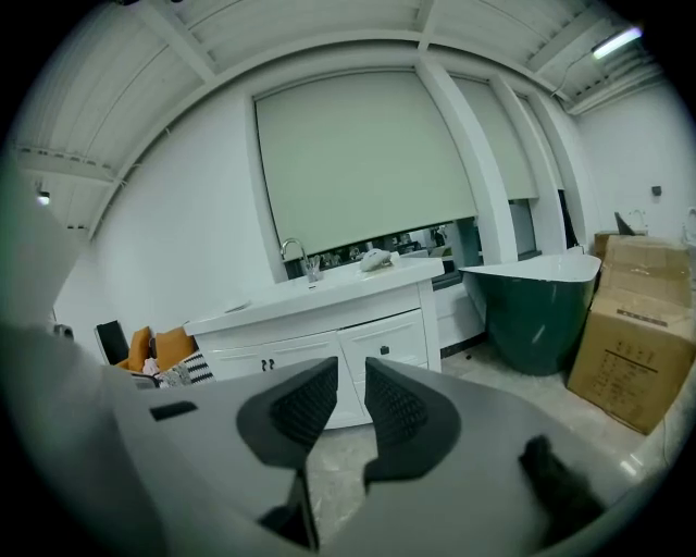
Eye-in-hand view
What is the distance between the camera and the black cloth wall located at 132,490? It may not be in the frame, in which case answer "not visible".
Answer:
not visible
how about point 353,159, is it farther than 2600 mm from the camera
Answer:
No
Is the camera closer to point 202,235 than to point 496,309?
Answer:
No
How far from the drawer located at 384,346 is point 307,219? It may not be in the frame, in which case answer "not visible".
Answer:
991 mm
